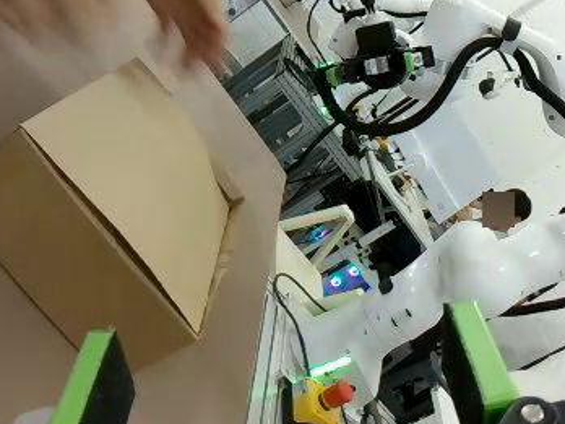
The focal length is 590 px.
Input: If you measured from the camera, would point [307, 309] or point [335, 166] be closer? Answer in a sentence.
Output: Of point [307, 309] and point [335, 166], nearest the camera position is point [307, 309].
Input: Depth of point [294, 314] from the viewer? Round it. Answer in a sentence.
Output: The z-distance from the camera to point [294, 314] is 109 cm.
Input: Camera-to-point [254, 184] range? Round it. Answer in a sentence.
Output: The camera is separated from point [254, 184] by 91 cm.
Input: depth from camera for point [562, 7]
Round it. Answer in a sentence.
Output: The scene depth at point [562, 7] is 364 cm.
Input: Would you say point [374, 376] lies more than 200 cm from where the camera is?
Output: no
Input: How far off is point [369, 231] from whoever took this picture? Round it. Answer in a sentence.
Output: Measured from the camera, point [369, 231] is 281 cm away.
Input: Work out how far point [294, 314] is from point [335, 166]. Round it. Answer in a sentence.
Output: The straight-line distance between point [294, 314] and point [335, 166] is 172 cm.
